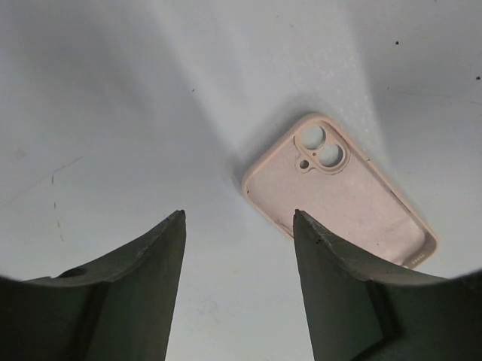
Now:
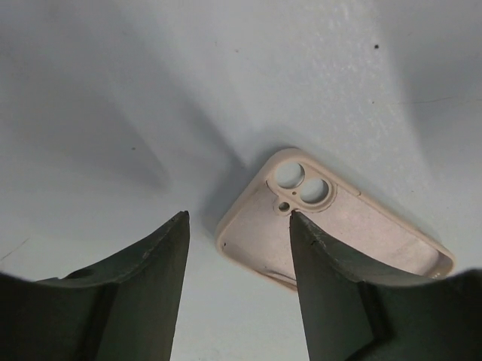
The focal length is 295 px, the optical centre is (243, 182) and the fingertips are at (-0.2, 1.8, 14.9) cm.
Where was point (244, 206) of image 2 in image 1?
[270, 159]
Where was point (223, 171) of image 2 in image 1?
[256, 126]
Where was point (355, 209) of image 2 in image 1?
[361, 178]
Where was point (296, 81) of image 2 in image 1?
[331, 58]
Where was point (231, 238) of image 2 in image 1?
[254, 186]
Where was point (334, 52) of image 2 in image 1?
[364, 40]
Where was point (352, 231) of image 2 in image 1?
[356, 198]
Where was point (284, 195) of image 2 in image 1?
[305, 154]
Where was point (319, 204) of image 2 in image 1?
[333, 168]
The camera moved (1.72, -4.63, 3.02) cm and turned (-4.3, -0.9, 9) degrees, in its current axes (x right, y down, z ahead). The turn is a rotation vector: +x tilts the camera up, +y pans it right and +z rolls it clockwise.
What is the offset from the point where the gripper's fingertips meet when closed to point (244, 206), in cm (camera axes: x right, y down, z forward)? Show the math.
Match in image 1: (270, 159)
Lens distortion: small
With the camera's turn undone = (270, 159) rotated by (4.3, 0.9, -9) degrees = (269, 132)
Parallax in y = 132 - 206 = -74 px
Pixels from centre = 132 - 182 = -50 px
Depth = (focal length × move down - pixels from centre × move ahead) / parallax = (295 × (-4.63) - (-50) × 3.02) / (-74) = (-1365.85 - (-151)) / (-74) = -1214.85 / (-74) = 16.4 cm
Right of the camera = (x - centre x) × depth / focal length = (244 - 243) × 16.4 / 295 = 0.1 cm
Down from the camera = (y - centre y) × depth / focal length = (206 - 182) × 16.4 / 295 = 1.3 cm
From the fingertips = (right, down, depth) - fingertips = (0.1, 1.3, 16.4) - (-0.2, 1.8, 14.9) = (0.3, -0.5, 1.5) cm
Would closing now pinch that exact spot? maybe
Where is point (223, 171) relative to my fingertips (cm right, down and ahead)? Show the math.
Match in image 1: (256, 126)
Lens distortion: small
With the camera's turn undone = (256, 126) rotated by (4.3, 0.9, -9) degrees = (250, 101)
Parallax in y = 101 - 171 = -70 px
Pixels from centre = 101 - 182 = -81 px
Depth = (focal length × move down - pixels from centre × move ahead) / parallax = (295 × (-4.63) - (-81) × 3.02) / (-70) = (-1365.85 - (-244.62)) / (-70) = -1121.23 / (-70) = 16.0 cm
Right of the camera = (x - centre x) × depth / focal length = (223 - 243) × 16.0 / 295 = -1.1 cm
Down from the camera = (y - centre y) × depth / focal length = (171 - 182) × 16.0 / 295 = -0.6 cm
From the fingertips = (right, down, depth) - fingertips = (-1.1, -0.6, 16.0) - (-0.2, 1.8, 14.9) = (-0.9, -2.4, 1.1) cm
Would closing now pinch that exact spot? no
